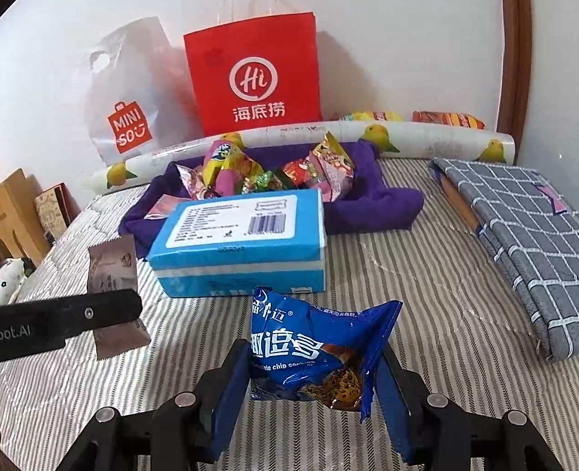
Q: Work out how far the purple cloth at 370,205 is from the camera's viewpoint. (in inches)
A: 11.3 inches.
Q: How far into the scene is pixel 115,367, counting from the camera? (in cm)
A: 19.9 centimetres.
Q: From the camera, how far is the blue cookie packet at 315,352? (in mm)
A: 97 millimetres.
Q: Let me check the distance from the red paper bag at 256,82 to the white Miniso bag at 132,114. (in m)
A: 0.242 metres.
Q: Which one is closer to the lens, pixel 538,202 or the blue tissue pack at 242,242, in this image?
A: The blue tissue pack at 242,242.
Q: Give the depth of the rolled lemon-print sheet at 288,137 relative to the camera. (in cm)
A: 45.5 centimetres.
